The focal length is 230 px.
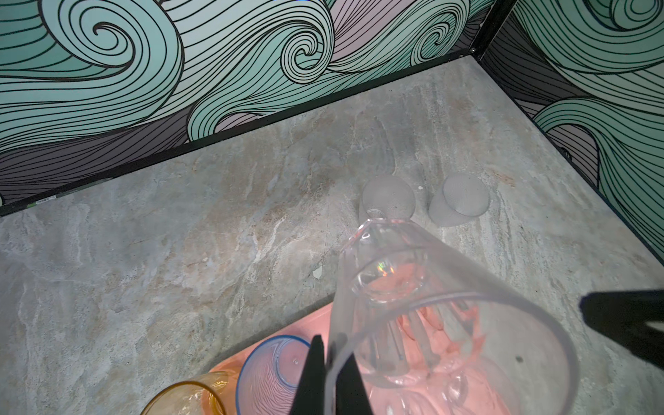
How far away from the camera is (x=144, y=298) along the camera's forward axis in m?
0.371

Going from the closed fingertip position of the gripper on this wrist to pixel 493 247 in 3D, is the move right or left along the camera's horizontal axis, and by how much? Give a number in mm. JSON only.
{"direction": "right", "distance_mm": 298}

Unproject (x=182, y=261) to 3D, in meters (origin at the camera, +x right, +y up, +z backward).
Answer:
(-0.246, -0.080, -0.394)

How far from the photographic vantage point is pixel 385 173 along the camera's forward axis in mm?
467

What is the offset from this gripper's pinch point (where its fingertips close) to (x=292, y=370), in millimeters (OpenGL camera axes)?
(-34, -92, -128)

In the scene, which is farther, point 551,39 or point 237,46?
point 551,39

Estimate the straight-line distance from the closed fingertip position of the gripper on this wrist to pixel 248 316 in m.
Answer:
0.317

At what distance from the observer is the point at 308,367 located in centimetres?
7.6

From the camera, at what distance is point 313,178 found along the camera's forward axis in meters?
0.458

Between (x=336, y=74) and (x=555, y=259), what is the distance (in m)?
0.547

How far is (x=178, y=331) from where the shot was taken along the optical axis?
35.6 centimetres

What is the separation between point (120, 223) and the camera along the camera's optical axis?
1.358 ft

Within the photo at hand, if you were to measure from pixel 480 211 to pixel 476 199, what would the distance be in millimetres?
20

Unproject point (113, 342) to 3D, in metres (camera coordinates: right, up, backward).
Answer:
(-0.322, -0.184, -0.349)

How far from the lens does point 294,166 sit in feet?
1.530

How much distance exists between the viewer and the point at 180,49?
0.367 metres

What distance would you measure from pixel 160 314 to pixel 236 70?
0.410 m

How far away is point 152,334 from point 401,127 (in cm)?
57.3

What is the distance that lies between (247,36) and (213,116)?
0.526 ft

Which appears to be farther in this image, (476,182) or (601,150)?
(601,150)

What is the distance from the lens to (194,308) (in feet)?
1.208

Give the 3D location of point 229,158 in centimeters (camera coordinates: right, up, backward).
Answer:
(-19.7, 9.9, -46.8)

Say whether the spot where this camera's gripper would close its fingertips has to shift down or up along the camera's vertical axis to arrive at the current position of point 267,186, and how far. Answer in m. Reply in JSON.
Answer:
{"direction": "up", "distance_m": 0.095}

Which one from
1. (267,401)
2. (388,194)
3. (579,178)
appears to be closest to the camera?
(267,401)

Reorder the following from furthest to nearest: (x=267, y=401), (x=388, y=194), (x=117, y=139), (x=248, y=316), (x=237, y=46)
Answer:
(x=117, y=139)
(x=237, y=46)
(x=248, y=316)
(x=388, y=194)
(x=267, y=401)

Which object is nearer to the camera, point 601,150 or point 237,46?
point 237,46

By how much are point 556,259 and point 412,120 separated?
361 millimetres
